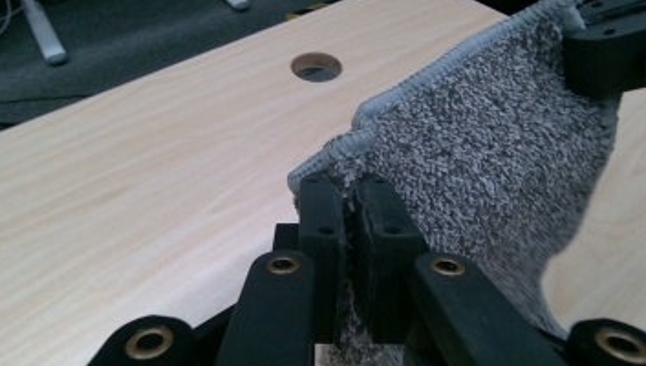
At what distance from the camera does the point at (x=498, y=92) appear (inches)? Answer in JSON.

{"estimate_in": 5.2}

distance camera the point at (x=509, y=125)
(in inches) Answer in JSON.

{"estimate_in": 5.2}

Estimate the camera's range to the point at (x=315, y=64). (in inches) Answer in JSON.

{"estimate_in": 16.1}

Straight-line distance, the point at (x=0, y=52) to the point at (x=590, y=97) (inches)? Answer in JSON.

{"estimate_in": 71.5}

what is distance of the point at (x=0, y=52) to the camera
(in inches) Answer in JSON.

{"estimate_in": 54.3}

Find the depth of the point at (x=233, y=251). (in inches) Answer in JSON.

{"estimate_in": 9.9}

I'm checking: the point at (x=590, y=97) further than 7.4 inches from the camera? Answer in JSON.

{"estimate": false}

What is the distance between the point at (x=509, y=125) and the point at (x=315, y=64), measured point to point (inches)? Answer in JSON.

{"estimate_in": 11.9}

